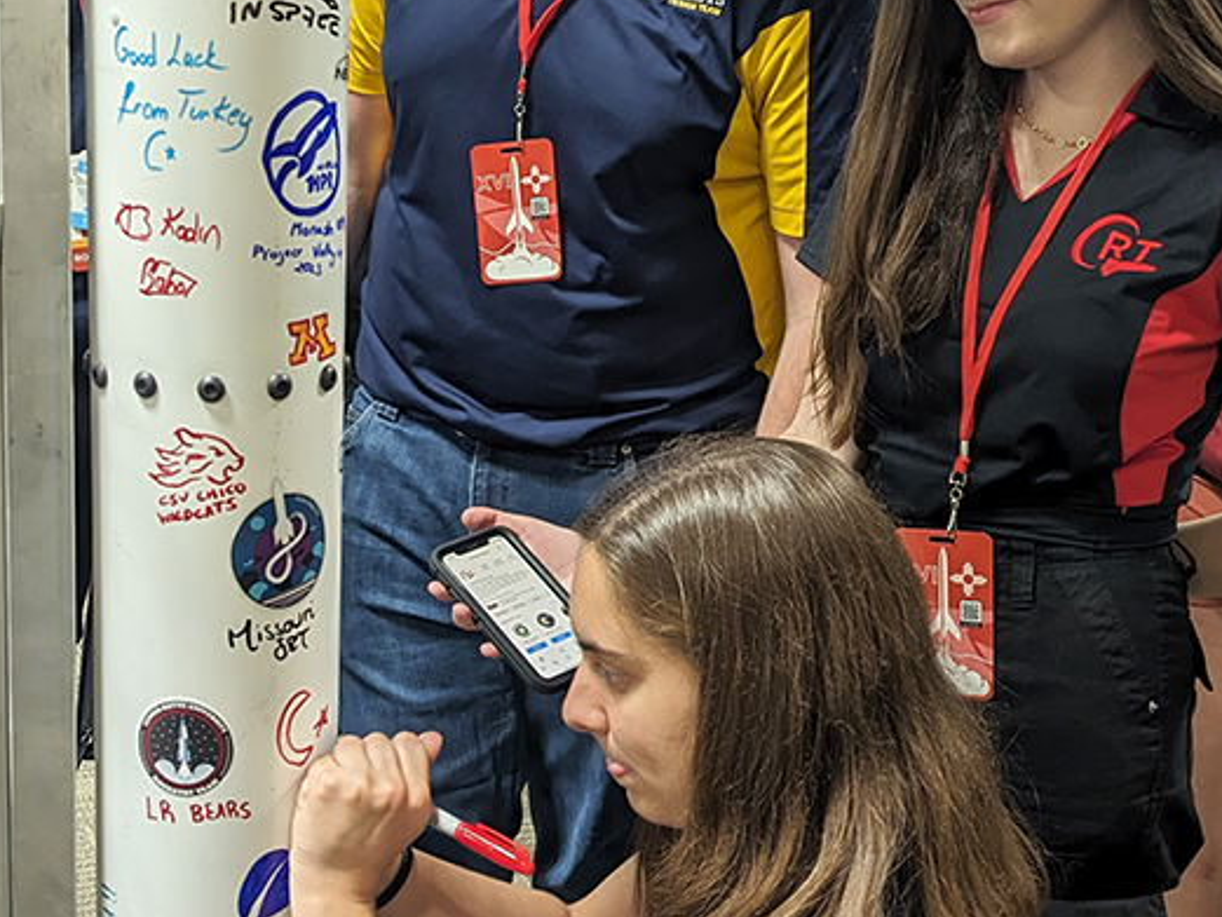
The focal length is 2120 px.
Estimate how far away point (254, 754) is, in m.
1.26
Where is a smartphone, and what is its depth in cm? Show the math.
Position in the image: (512, 603)
Endpoints: (458, 538), (568, 678)
Apparent size = √((568 − 458)² + (678 − 538)²) = 178 px
Actual size ≈ 13.7 cm
Distance = focal length × actual size ÷ apparent size = 2120 × 13.7 ÷ 178 = 163.2 cm
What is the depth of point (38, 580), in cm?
126.1
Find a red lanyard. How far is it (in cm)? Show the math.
Position in the image: (1005, 301)
Endpoints: (948, 526), (1138, 83)
Apparent size = √((1138 − 948)² + (526 − 83)²) = 482 px
Actual size ≈ 37.3 cm
Distance = focal length × actual size ÷ apparent size = 2120 × 37.3 ÷ 482 = 164.1 cm
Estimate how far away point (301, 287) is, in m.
1.22
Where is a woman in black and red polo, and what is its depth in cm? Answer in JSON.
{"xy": [1089, 308], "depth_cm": 158.1}
